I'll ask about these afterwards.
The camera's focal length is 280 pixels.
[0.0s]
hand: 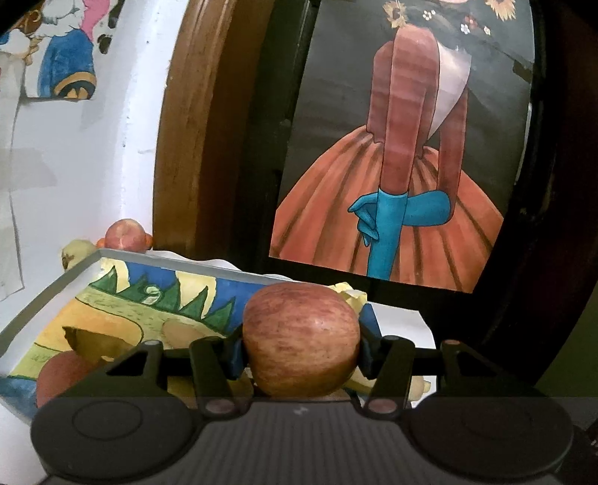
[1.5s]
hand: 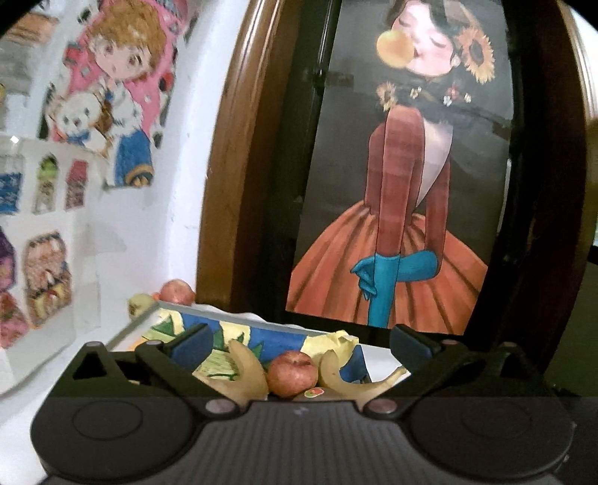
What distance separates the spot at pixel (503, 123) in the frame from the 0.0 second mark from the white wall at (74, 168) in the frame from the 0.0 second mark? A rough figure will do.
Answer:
That's roughly 35 inches.
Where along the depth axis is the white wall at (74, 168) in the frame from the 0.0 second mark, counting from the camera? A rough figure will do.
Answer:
Around 10 inches.
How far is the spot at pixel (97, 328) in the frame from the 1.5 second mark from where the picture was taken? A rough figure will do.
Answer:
About 13 inches from the camera.
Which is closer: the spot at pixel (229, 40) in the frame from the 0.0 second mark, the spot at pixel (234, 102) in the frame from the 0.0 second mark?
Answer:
The spot at pixel (229, 40) in the frame from the 0.0 second mark.
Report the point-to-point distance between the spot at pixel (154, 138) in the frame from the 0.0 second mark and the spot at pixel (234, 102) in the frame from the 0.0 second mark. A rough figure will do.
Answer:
Around 6 inches.
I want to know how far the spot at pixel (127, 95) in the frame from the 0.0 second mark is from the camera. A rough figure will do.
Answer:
That's 12 inches.
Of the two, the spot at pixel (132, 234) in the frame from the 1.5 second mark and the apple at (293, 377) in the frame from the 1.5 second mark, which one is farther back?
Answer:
The spot at pixel (132, 234) in the frame from the 1.5 second mark is further.
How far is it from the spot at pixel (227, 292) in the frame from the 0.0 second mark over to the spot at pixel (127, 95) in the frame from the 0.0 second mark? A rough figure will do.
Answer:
14 inches or so.
